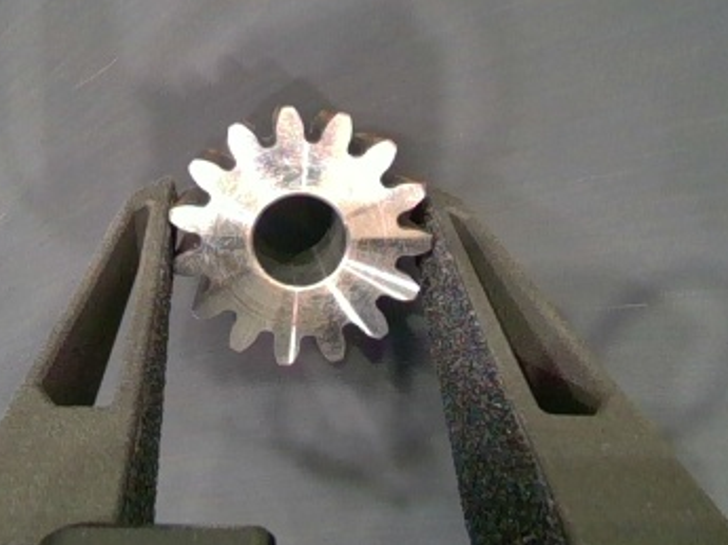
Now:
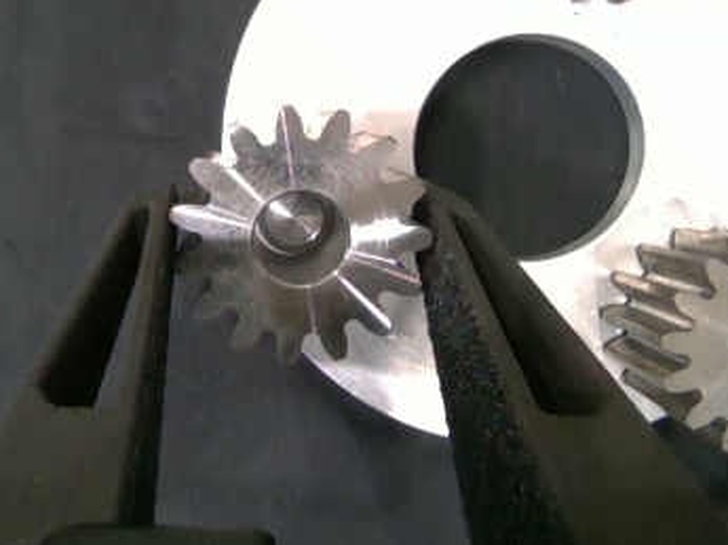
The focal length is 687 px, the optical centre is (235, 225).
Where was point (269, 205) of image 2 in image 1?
moved
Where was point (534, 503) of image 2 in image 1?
on the gripper
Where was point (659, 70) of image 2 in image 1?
out of view
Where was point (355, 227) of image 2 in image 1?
moved
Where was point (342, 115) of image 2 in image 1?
moved
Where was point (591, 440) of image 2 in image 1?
on the gripper
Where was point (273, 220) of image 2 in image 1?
moved
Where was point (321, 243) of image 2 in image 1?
moved
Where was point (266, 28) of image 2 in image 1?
out of view
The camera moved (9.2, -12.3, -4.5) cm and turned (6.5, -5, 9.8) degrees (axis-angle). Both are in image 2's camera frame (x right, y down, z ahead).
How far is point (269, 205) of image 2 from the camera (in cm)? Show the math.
Same point in image 1: it moved, so can't triangulate
Depth by eye ≈ 11.0 cm
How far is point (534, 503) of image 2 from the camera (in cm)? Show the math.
Same point in image 1: it moves with the camera, so can't triangulate
Depth by eye ≈ 7.2 cm
